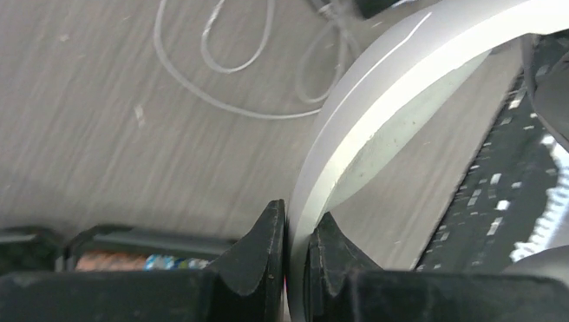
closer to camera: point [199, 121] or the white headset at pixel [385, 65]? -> Depth-wise, of point [199, 121] and the white headset at pixel [385, 65], the nearer is the white headset at pixel [385, 65].
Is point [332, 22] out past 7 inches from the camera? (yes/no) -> yes
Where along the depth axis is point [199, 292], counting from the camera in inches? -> The camera depth at point [199, 292] is 1.3 inches.
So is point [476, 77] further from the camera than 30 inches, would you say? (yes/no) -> no
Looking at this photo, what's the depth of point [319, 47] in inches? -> Along the camera's viewing axis, point [319, 47] is 17.2 inches out.
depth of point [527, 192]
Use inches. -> The depth of point [527, 192] is 17.2 inches.
